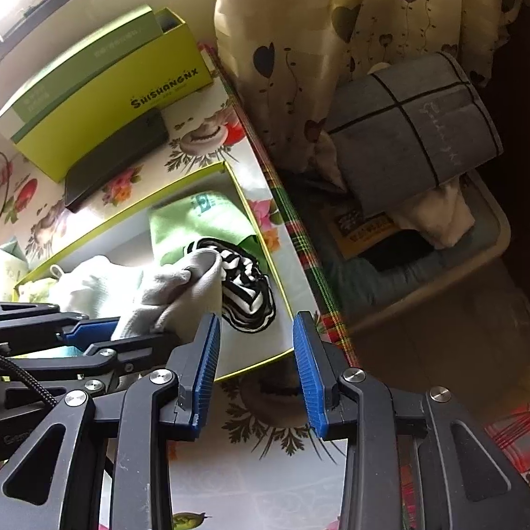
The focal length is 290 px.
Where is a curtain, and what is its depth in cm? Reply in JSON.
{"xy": [301, 21], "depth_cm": 26.0}
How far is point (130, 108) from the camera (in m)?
0.318
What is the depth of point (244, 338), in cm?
18.8
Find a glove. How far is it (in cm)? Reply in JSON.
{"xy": [179, 289], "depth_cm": 15.8}
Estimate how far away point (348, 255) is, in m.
0.500
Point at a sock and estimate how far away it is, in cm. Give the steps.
Location: (249, 289)
Edges: (213, 238), (263, 330)
Span in pixels = √((263 - 213)² + (330 - 238)²) = 105 px
True span ≈ 7.2 cm
Depth = focal length × true span / span in pixels = 290 × 7.2 / 105 = 19.9 cm
